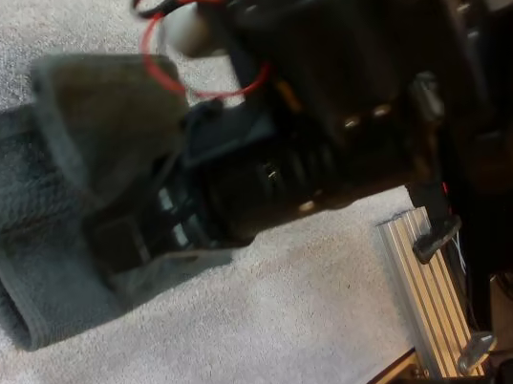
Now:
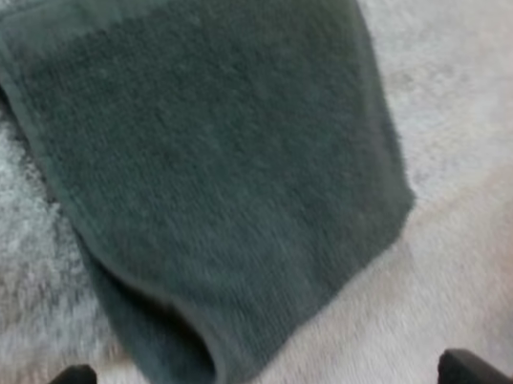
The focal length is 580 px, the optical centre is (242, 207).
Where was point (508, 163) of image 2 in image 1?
[307, 241]
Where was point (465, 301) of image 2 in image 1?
[274, 344]
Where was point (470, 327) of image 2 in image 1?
[281, 364]
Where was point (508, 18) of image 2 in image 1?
hidden
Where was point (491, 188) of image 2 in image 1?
[292, 260]
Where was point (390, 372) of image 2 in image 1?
out of view
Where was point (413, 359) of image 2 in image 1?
out of view
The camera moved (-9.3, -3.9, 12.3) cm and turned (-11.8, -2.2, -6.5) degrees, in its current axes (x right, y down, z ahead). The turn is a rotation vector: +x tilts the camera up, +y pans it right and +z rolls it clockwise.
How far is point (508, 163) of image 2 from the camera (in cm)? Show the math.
In image 1: (307, 241)
Lens distortion: small
With the camera's turn undone = (307, 241) rotated by (11.8, 2.2, 6.5) degrees = (333, 130)
Shift in x = 333 - 508 = -175 px
Pixels from centre = 333 - 242 = 91 px
Depth = (focal length · move right - pixels from centre · move ahead) / shift = (580 · (-9.3) - 91 · 12.3) / (-175) = (-5394 - 1119.3) / (-175) = -6513.3 / (-175) = 37.2 cm
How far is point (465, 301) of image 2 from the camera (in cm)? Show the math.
In image 1: (274, 344)
Lens distortion: small
With the camera's turn undone = (274, 344) rotated by (11.8, 2.2, 6.5) degrees = (287, 226)
Shift in x = 287 - 465 = -178 px
Pixels from centre = 287 - 242 = 45 px
Depth = (focal length · move right - pixels from centre · move ahead) / shift = (580 · (-9.3) - 45 · 12.3) / (-178) = (-5394 - 553.5) / (-178) = -5947.5 / (-178) = 33.4 cm
